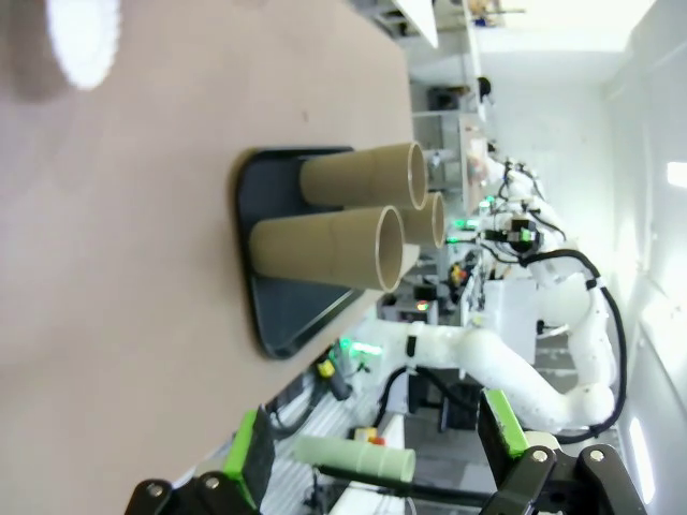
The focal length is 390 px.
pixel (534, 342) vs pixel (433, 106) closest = pixel (534, 342)
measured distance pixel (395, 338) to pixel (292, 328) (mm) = 512
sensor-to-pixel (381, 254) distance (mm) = 429
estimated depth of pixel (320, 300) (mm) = 592
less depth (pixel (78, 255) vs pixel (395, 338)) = pixel (78, 255)
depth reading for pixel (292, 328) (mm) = 523
